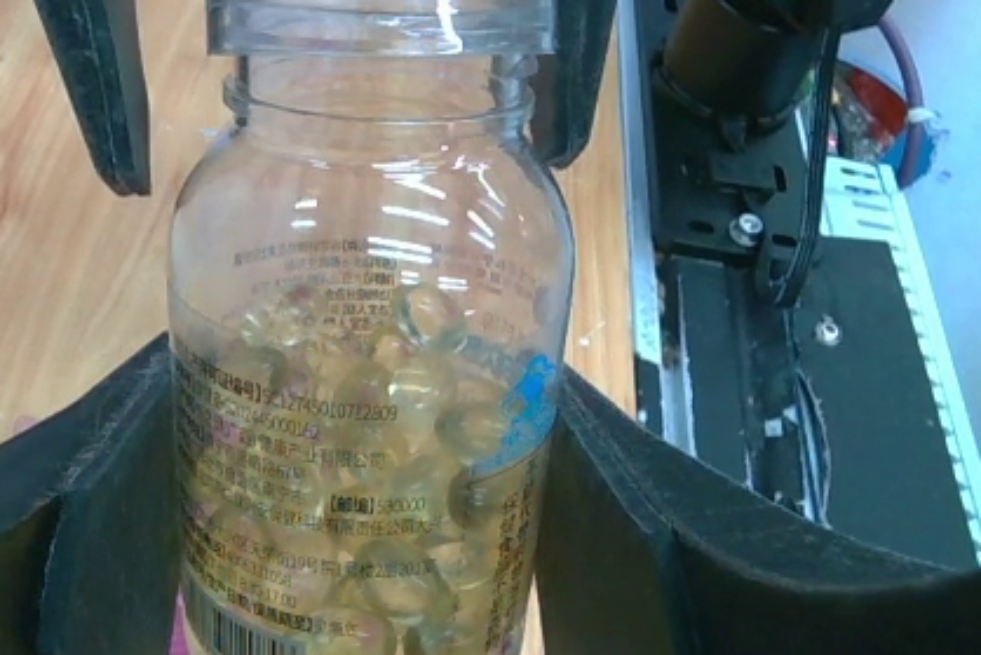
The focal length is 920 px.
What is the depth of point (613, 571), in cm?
9.1
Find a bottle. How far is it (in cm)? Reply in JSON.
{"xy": [371, 235], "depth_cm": 9.3}
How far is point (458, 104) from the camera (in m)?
0.09
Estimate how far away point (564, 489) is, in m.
0.11
